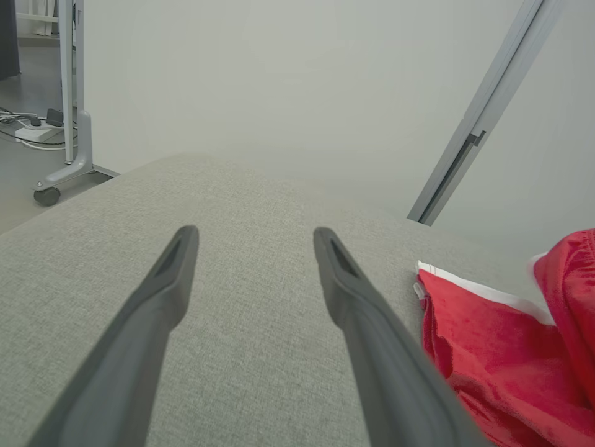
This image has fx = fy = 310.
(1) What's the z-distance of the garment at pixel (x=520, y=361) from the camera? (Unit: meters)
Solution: 0.257 m
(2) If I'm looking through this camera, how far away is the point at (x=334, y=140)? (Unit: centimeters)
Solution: 78.2 cm
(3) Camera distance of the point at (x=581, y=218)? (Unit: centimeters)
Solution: 74.8 cm
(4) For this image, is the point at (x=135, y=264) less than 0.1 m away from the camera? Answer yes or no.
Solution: no
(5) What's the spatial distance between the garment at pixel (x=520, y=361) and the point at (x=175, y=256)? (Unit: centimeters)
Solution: 28.8 cm
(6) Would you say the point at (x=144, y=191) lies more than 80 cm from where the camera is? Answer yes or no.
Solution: no
